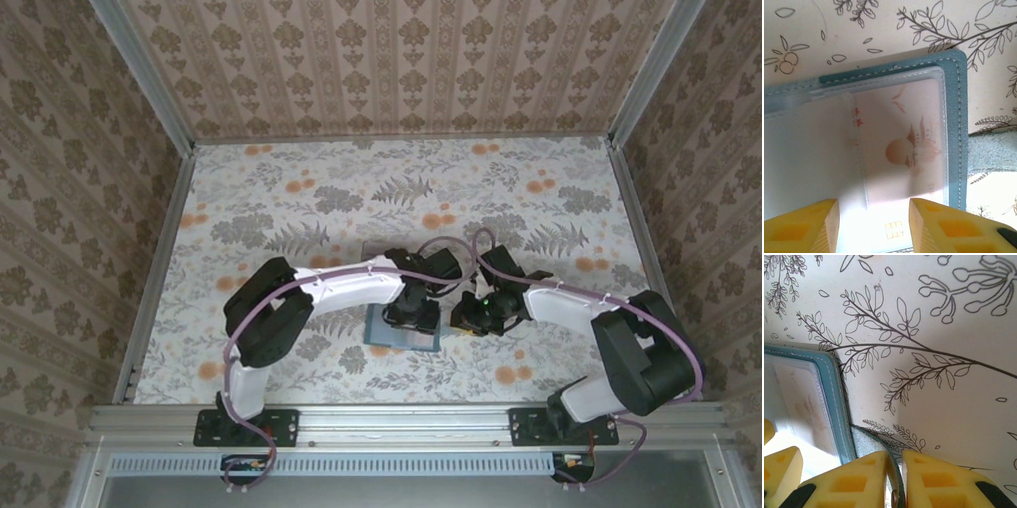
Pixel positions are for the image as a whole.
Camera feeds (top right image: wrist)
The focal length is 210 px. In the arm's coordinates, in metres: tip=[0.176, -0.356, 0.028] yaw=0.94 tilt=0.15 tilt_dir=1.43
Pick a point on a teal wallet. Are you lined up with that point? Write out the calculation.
Teal wallet: at (958, 135)
Spot straight below the gripper: (872, 196)
Error right in the picture ≈ 0.040 m
Error up in the picture ≈ 0.028 m
Picture right, in the arm's axes = (cos(yaw), sin(yaw)) = (cos(0.94), sin(0.94)) = (0.590, 0.808)
Picture up, in the arm's axes = (-sin(yaw), cos(yaw)) = (-0.808, 0.590)
Move = error right × picture right + error up × picture up = 0.040 × (0.590, 0.808) + 0.028 × (-0.808, 0.590) = (0.001, 0.049) m
New position = tip + move = (0.176, -0.356) + (0.001, 0.049) = (0.177, -0.307) m
Length of the move = √(0.001² + 0.049²) = 0.049 m
Lined up (within 0.02 m)? 0.049 ≥ 0.02, so no
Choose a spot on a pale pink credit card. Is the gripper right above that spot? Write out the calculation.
Pale pink credit card: at (912, 146)
Spot straight below the gripper: (872, 196)
Error right in the picture ≈ 0.018 m
Error up in the picture ≈ 0.024 m
Picture right, in the arm's axes = (cos(yaw), sin(yaw)) = (cos(0.94), sin(0.94)) = (0.590, 0.808)
Picture up, in the arm's axes = (-sin(yaw), cos(yaw)) = (-0.808, 0.590)
Move = error right × picture right + error up × picture up = 0.018 × (0.590, 0.808) + 0.024 × (-0.808, 0.590) = (-0.009, 0.029) m
New position = tip + move = (0.176, -0.356) + (-0.009, 0.029) = (0.167, -0.327) m
Length of the move = √((-0.009)² + 0.029²) = 0.030 m
Lined up (within 0.02 m)? 0.030 ≥ 0.02, so no
